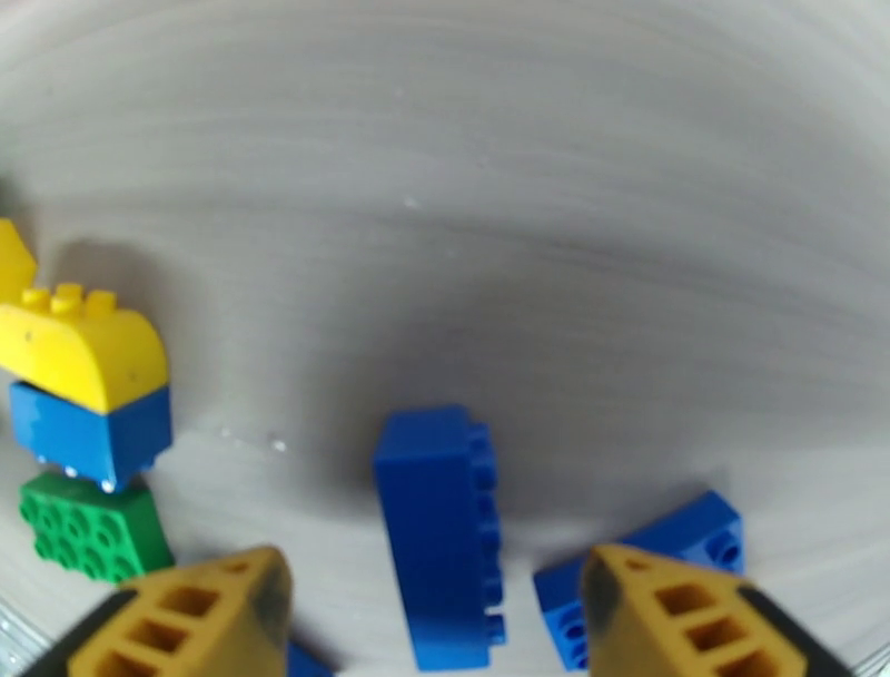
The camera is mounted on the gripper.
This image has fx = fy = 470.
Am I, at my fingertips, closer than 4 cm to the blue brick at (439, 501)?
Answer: yes
